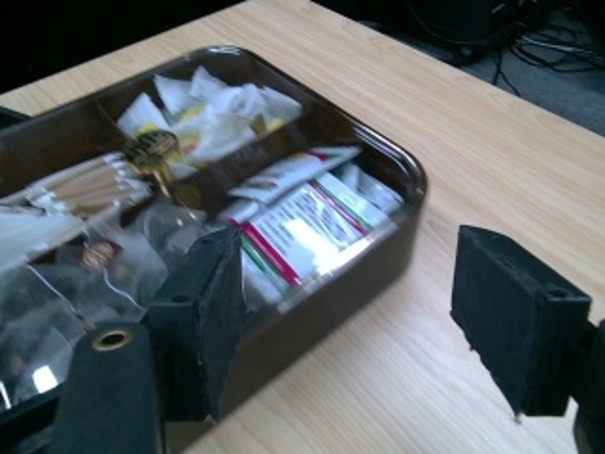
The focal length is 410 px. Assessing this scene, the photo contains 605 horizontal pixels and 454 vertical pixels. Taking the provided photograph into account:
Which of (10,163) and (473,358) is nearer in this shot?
(473,358)

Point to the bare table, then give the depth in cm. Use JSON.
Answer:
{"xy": [500, 161], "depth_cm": 33.6}

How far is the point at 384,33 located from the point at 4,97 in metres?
1.452

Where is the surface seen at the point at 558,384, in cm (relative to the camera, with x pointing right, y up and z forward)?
(4.5, -2.8, 7.1)

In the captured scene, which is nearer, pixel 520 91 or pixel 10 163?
pixel 10 163

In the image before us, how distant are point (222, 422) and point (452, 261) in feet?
0.579

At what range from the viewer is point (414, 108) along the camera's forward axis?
390mm

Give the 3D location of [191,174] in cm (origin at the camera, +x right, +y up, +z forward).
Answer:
(-7.3, 3.4, 27.4)

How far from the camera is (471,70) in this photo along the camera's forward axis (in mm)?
1622

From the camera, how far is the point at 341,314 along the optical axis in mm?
241

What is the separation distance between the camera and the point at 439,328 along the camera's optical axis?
0.248 metres

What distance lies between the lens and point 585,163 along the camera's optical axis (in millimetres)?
328

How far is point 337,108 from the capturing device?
0.967ft

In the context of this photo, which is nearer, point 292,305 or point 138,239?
point 292,305

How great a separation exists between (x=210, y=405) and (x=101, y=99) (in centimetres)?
32.2

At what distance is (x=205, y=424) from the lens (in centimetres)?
21.7

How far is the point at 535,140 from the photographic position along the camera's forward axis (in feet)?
1.143

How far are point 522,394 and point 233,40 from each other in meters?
0.512
